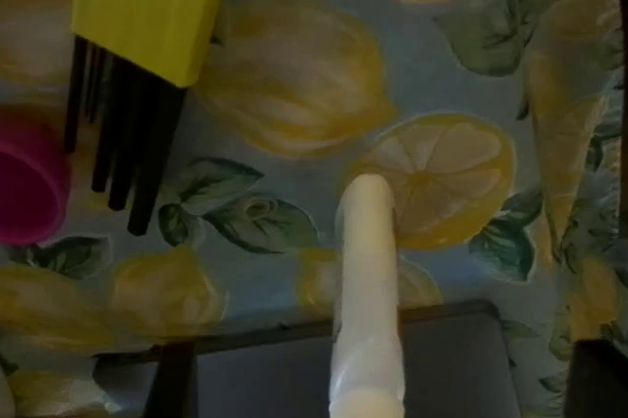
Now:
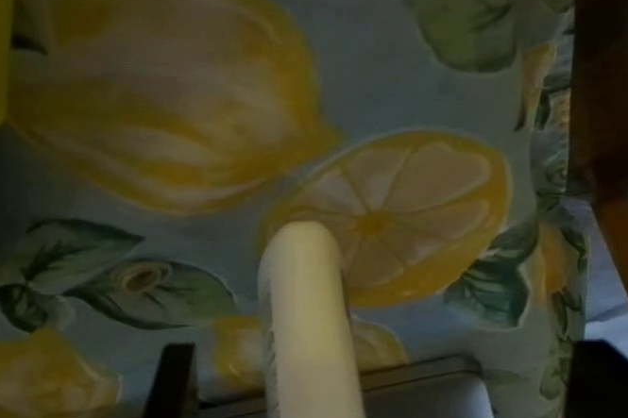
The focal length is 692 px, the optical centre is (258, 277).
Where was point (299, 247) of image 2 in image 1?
[365, 195]
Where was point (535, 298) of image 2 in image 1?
[541, 259]
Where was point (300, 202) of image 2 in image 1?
[369, 160]
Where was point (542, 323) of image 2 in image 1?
[548, 284]
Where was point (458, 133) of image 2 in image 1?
[476, 117]
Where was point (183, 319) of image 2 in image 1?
[280, 246]
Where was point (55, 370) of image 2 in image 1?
[182, 283]
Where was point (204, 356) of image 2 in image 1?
[290, 282]
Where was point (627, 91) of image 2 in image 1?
out of view
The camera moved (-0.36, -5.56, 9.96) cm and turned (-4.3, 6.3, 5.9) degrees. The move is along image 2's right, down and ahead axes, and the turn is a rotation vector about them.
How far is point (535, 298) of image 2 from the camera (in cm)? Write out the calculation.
Same point in image 1: (541, 259)
Lens distortion: small
Corrected for the turn = (541, 259) rotated by (4.3, -6.3, -5.9) degrees = (451, 184)
Disparity in y = 184 - 298 = -114 px
Pixels from centre = 184 - 277 = -93 px
Depth = (focal length * move down - pixels from centre * move ahead) / disparity = (692 * (-5.56) - (-93) * 9.96) / (-114) = (-3847.52 - (-926.28)) / (-114) = -2921.24 / (-114) = 25.6 cm
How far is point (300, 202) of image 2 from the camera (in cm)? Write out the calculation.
Same point in image 1: (369, 160)
Lens distortion: small
Corrected for the turn = (369, 160) rotated by (4.3, -6.3, -5.9) degrees = (278, 100)
Disparity in y = 100 - 202 = -102 px
Pixels from centre = 100 - 277 = -177 px
Depth = (focal length * move down - pixels from centre * move ahead) / disparity = (692 * (-5.56) - (-177) * 9.96) / (-102) = (-3847.52 - (-1762.92)) / (-102) = -2084.6 / (-102) = 20.4 cm
